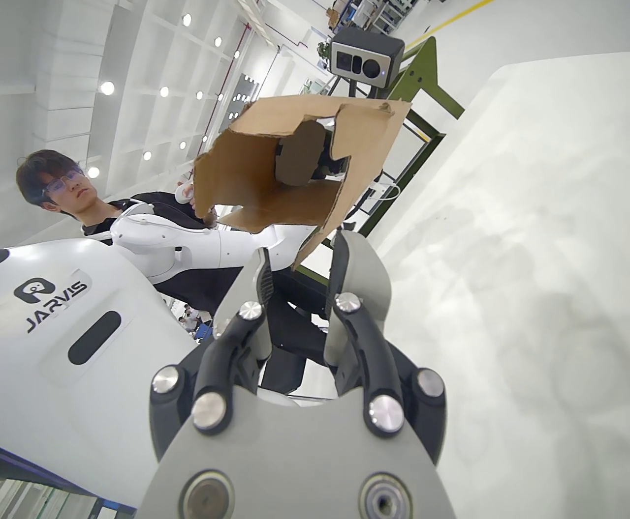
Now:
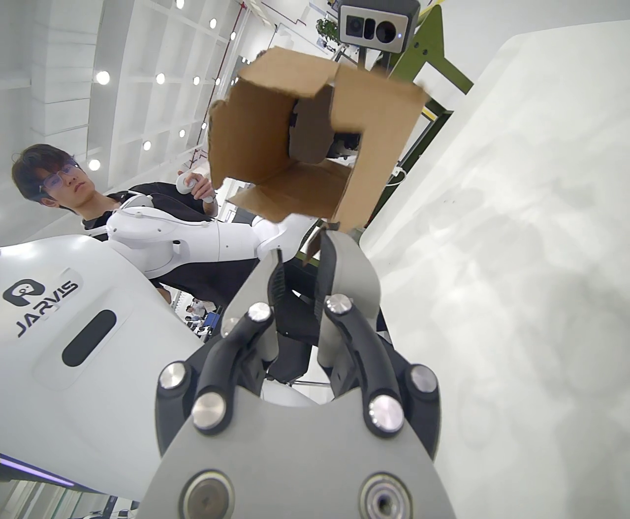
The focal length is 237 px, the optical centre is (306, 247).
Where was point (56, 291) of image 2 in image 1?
[66, 290]
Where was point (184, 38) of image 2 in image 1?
[190, 54]
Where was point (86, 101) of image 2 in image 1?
[90, 110]
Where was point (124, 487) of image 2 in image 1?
[120, 488]
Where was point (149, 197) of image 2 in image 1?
[151, 206]
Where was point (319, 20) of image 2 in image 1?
[320, 43]
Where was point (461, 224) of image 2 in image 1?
[453, 239]
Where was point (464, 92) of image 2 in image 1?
[456, 117]
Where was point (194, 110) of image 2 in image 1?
[196, 123]
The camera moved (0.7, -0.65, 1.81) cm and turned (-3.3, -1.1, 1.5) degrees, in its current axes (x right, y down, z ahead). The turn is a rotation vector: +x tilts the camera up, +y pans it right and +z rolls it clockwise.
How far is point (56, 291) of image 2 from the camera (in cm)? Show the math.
In image 1: (66, 290)
Lens distortion: too large to triangulate
Depth by eye ~ 23.5 cm
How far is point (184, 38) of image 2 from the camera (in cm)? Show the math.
In image 1: (190, 54)
Lens distortion: too large to triangulate
Depth by eye ~ 442.7 cm
